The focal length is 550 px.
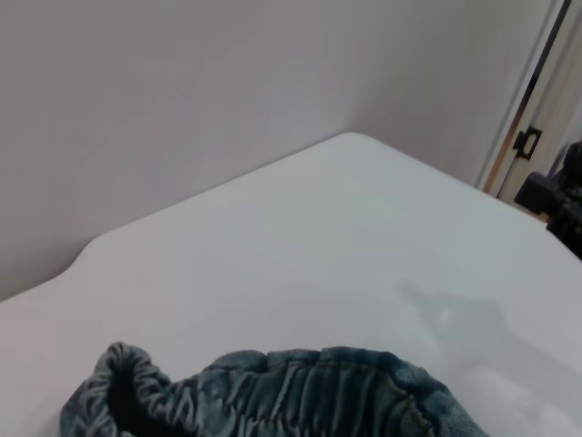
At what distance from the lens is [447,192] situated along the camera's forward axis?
63.8cm

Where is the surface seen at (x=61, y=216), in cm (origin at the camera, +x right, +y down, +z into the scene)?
(-17.3, -0.4, 43.3)

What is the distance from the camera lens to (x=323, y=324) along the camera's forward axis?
0.431 m

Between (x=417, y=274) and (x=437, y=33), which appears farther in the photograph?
(x=437, y=33)

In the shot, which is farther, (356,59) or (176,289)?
(356,59)

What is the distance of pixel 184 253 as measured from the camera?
47.6cm

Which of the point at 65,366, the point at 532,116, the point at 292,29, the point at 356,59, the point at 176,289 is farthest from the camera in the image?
the point at 532,116

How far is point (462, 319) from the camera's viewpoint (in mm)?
461

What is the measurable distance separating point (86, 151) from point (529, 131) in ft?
6.516

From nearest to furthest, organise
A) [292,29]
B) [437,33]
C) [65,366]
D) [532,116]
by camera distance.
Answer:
[65,366] → [292,29] → [437,33] → [532,116]

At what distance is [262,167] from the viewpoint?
2.015ft

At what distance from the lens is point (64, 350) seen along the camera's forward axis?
1.227 ft

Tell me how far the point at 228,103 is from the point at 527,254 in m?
0.329

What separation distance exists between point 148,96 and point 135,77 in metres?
0.021

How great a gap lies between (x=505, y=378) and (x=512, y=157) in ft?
6.119

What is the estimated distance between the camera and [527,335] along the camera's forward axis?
45.6 cm

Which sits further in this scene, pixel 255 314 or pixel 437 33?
pixel 437 33

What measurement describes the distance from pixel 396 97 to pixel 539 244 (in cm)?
30.7

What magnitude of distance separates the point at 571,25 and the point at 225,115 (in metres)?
1.717

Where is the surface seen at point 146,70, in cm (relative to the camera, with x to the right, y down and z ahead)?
(-10.5, -11.4, 42.3)

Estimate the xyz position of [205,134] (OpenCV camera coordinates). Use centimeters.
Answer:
(-7.3, -8.0, 51.2)

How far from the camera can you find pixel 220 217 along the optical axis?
52.9cm

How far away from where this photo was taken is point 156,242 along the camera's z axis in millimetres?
482
